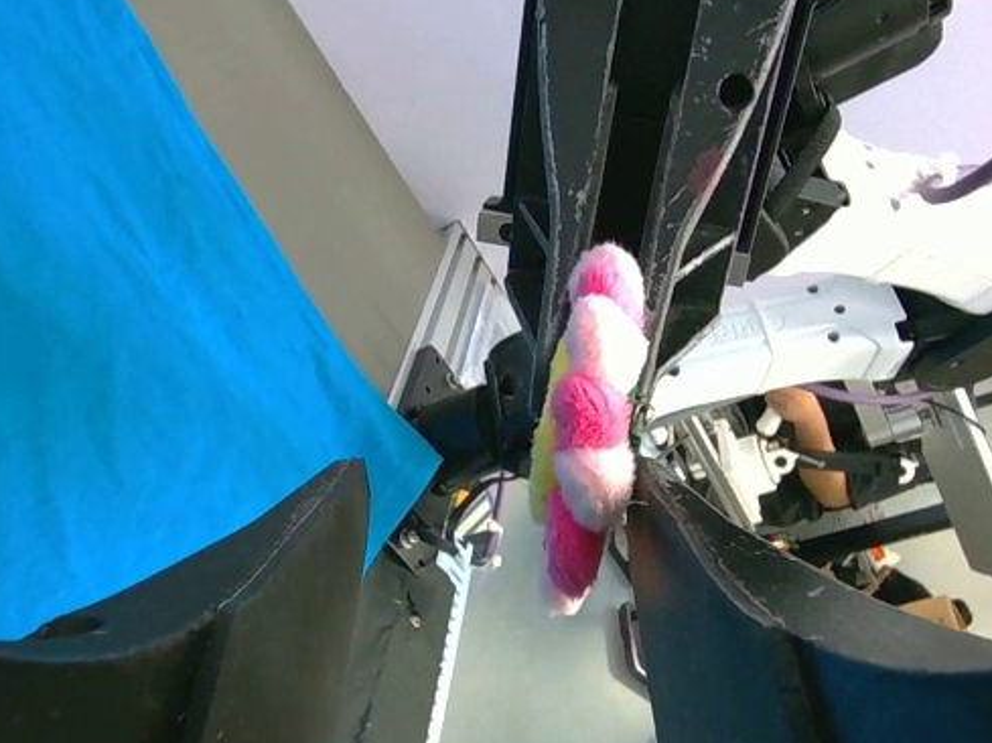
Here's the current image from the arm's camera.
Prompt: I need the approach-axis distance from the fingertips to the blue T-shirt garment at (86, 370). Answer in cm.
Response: Approx. 14.3 cm

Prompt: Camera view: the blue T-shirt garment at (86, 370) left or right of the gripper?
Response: Left

